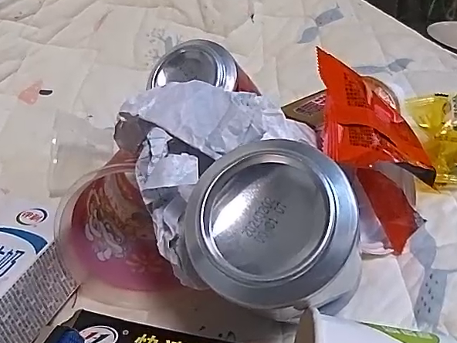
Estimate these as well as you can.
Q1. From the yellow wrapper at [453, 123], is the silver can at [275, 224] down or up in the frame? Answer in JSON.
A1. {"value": "down"}

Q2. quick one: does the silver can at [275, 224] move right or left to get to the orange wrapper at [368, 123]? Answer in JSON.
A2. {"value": "right"}

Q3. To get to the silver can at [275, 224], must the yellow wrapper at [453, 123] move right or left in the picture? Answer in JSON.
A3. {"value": "left"}

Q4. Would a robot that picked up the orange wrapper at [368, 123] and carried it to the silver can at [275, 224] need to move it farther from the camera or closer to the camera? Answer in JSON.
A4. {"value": "closer"}

